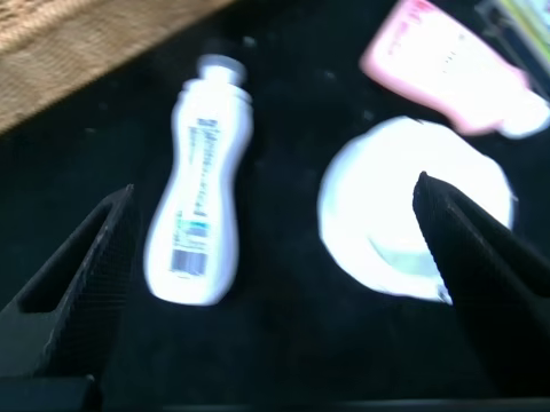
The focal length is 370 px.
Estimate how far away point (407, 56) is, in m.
0.214
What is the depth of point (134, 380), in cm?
21.7
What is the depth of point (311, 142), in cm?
23.5
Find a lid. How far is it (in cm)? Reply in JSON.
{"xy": [403, 212], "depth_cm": 20.2}
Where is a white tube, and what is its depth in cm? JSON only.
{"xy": [198, 195], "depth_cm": 19.6}
